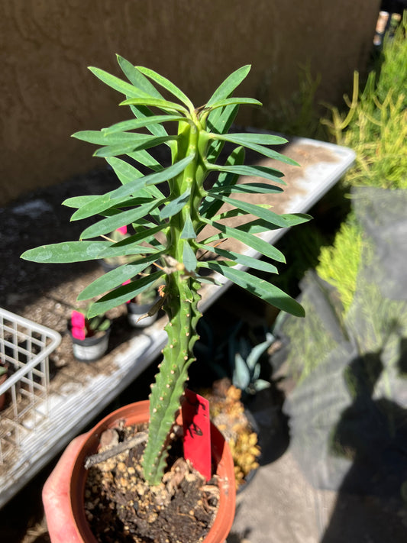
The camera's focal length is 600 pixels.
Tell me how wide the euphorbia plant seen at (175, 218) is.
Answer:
roughly 6.0 inches
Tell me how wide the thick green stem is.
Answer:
roughly 0.8 inches
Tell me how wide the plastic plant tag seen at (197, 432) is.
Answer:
roughly 0.7 inches
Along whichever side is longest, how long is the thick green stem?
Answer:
roughly 8.3 inches
